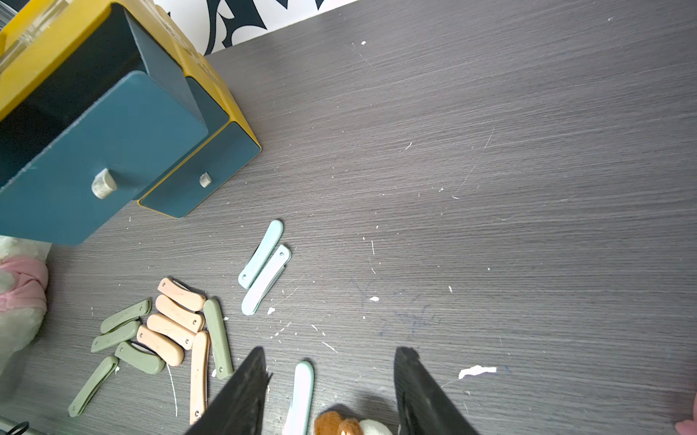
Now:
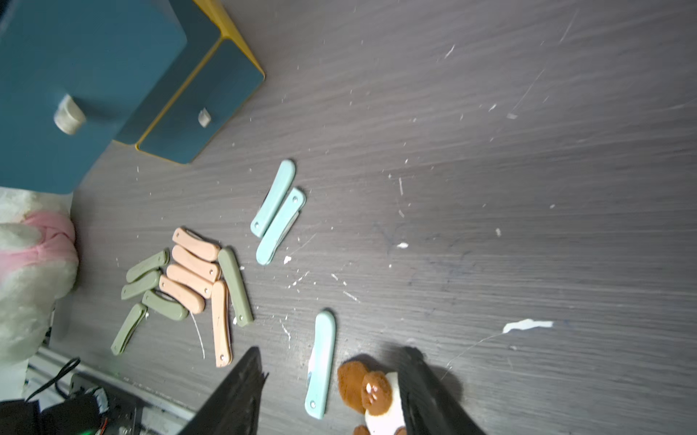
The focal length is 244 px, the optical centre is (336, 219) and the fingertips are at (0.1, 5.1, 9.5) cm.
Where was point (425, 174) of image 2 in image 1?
[392, 238]
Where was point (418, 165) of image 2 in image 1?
[386, 230]
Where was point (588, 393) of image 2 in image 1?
[528, 433]
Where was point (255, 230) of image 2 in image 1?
[243, 281]
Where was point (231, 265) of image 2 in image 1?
[216, 316]
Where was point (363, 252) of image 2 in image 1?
[340, 305]
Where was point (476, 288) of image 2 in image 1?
[435, 337]
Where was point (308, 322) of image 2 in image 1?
[287, 373]
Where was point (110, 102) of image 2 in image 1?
[137, 174]
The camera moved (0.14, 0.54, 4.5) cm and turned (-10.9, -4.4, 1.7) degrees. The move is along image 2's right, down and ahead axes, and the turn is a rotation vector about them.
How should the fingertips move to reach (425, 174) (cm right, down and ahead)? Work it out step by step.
Match in image 1: (392, 238)
Lens distortion: small, but non-square pixels can throw off triangulation
Depth by eye ~ 24.0 cm
Right of the camera ~ 8.8 cm
Down from the camera ~ -4.2 cm
Offset = (right, down, depth) - fingertips = (8.8, -4.2, 24.0) - (0.1, 5.1, 9.5) = (8.7, -9.3, 14.5) cm
Between the fingers? no
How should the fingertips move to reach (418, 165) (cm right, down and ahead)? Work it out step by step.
Match in image 1: (386, 230)
Lens distortion: small, but non-square pixels can throw off triangulation
Depth by eye ~ 24.4 cm
Right of the camera ~ 8.2 cm
Down from the camera ~ -5.1 cm
Offset = (right, down, depth) - fingertips = (8.2, -5.1, 24.4) - (0.1, 5.1, 9.5) = (8.1, -10.2, 14.9) cm
Between the fingers? no
